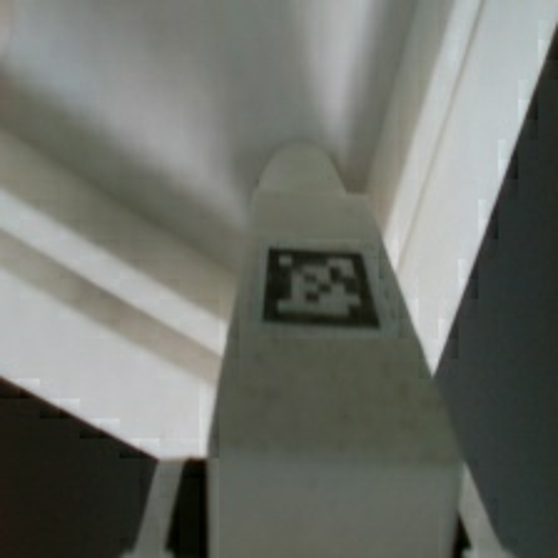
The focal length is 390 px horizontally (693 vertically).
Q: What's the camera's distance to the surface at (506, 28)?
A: 0.104 m.
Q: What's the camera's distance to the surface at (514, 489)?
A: 0.179 m.
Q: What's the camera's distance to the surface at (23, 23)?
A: 0.120 m.
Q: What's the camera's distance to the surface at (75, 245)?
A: 0.110 m.
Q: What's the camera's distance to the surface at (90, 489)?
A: 0.162 m.
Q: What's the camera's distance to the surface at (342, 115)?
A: 0.132 m.
